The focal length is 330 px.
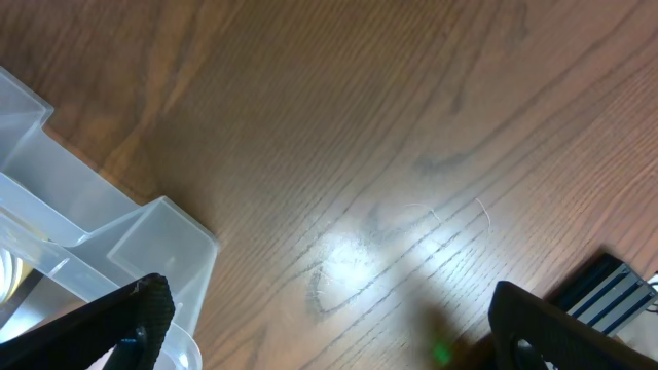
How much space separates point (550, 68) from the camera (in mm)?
264

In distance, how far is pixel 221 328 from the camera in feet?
1.03

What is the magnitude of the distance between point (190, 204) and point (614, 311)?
0.41 metres

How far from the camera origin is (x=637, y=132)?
0.28m

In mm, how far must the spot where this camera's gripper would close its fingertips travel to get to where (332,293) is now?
227

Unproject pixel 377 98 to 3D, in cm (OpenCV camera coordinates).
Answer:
(4.1, -6.8, 26.3)

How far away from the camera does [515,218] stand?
0.980ft

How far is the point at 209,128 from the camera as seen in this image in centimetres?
26.3

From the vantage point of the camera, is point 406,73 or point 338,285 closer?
point 406,73

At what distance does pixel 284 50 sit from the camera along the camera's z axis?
250 mm

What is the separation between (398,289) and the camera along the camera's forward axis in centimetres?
31.3

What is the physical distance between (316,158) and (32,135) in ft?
0.72

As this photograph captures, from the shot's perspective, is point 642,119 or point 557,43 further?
point 642,119

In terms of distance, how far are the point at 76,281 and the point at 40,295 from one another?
207 millimetres

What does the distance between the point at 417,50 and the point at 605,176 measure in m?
0.20

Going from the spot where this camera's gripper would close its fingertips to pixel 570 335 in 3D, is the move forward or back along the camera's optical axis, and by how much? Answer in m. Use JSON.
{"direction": "back", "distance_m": 0.029}

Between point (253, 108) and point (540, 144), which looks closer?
point (253, 108)

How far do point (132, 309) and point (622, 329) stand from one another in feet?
1.46

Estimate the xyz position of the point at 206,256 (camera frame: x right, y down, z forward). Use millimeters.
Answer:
(-105, 64, 291)

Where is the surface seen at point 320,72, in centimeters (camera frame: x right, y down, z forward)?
(-0.4, -8.5, 25.6)

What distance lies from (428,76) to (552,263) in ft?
0.71

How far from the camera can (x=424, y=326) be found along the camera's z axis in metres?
0.33

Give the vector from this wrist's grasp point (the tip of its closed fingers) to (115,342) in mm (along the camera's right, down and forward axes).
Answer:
(-48, 1, -20)

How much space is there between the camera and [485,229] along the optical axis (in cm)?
30.0

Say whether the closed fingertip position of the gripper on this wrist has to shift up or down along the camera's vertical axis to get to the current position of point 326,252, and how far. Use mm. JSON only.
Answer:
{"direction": "down", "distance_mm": 26}
